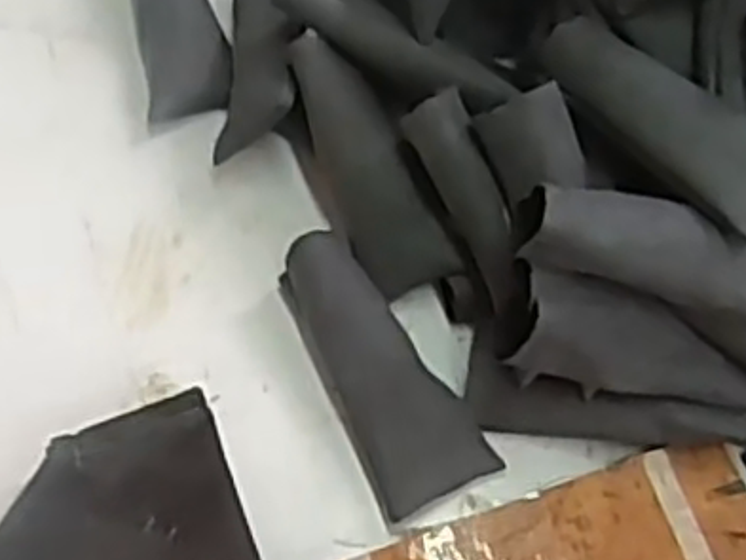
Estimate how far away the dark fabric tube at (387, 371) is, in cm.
42.4
